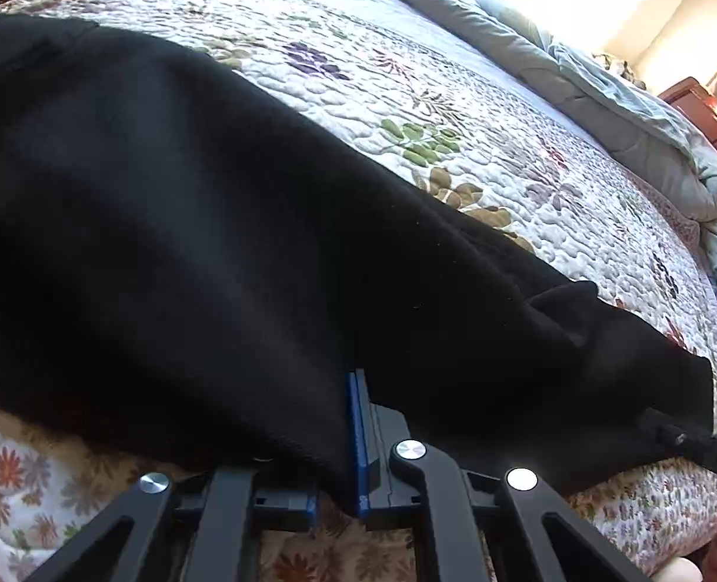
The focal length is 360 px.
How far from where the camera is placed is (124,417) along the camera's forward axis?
91mm

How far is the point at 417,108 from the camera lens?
315 millimetres

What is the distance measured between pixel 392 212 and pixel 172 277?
0.252ft

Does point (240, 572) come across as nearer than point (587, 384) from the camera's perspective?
Yes

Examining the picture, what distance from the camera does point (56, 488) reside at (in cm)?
6.9

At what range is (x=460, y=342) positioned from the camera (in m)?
0.131

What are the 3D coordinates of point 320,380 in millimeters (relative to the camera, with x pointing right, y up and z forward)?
(-10, -25, 97)

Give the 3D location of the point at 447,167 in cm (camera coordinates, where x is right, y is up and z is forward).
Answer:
(7.1, 9.7, 26.8)

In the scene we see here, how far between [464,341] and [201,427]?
0.096 meters

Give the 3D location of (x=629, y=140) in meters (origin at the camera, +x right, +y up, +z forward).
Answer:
(0.715, 0.385, 0.684)

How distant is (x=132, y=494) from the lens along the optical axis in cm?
5.4

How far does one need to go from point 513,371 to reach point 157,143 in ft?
0.515

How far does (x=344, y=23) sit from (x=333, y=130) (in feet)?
1.333

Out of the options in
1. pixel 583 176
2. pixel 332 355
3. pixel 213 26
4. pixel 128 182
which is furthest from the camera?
pixel 583 176

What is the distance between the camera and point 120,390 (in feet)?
0.303

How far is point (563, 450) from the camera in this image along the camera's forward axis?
147 mm

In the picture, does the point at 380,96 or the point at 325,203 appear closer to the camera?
the point at 325,203

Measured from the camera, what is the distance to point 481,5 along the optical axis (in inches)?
38.85

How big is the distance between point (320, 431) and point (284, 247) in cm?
5.8

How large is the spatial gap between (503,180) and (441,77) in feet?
0.835

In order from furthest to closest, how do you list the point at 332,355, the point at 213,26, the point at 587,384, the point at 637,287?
1. the point at 637,287
2. the point at 213,26
3. the point at 587,384
4. the point at 332,355

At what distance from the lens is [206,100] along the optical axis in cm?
11.4

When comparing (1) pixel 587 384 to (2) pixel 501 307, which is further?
(1) pixel 587 384
